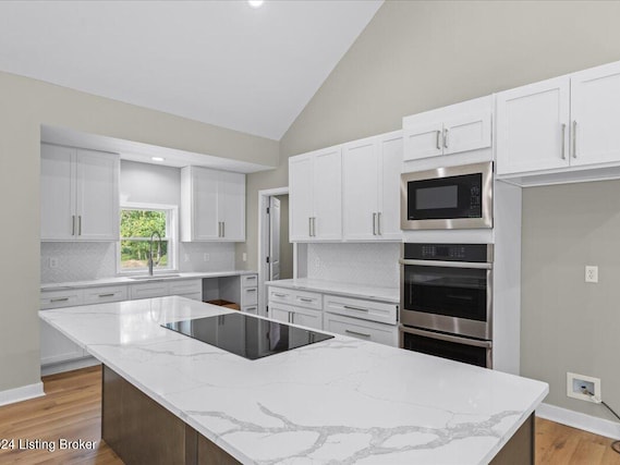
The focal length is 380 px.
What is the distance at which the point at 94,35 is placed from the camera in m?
3.23

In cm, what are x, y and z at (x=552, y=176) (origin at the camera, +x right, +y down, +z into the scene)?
(160, -36, 242)

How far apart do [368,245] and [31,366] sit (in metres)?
3.26

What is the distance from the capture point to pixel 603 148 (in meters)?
2.02

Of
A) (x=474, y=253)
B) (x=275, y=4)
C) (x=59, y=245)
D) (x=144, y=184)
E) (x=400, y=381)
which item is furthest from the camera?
(x=144, y=184)

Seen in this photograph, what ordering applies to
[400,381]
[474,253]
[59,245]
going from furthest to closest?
[59,245], [474,253], [400,381]

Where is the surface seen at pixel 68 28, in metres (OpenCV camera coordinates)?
(-1.96, -1.65, 3.12)

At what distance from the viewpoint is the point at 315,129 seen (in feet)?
15.5

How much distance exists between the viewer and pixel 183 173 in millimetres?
5305

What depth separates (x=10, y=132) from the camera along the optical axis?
324cm

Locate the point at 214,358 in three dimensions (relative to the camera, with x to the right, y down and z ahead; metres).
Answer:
(-0.38, 0.50, 1.50)

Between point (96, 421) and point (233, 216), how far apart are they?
325cm

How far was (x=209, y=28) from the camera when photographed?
3569 millimetres

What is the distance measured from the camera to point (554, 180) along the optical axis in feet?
8.28

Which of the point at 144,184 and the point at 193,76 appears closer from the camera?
the point at 193,76

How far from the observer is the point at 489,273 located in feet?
7.78

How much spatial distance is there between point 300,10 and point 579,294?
137 inches

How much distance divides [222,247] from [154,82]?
2.64 metres

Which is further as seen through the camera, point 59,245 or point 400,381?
point 59,245

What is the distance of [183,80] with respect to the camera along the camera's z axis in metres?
3.93

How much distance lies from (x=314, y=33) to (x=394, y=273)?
8.72 feet

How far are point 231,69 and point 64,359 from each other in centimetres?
340

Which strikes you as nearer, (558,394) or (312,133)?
(558,394)
